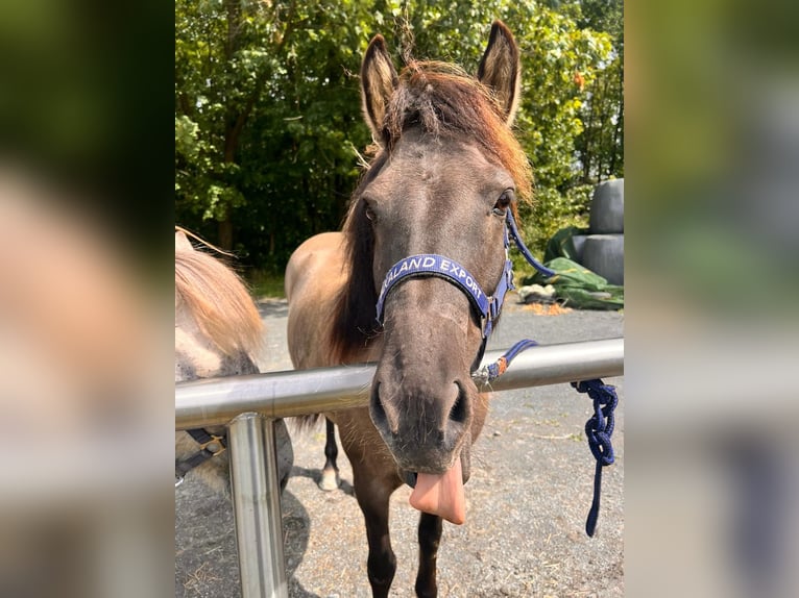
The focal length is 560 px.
Prompt: Tell me the width of the blue halter in the real world. Reply in plain English.
Response: Looks like 187 millimeters.

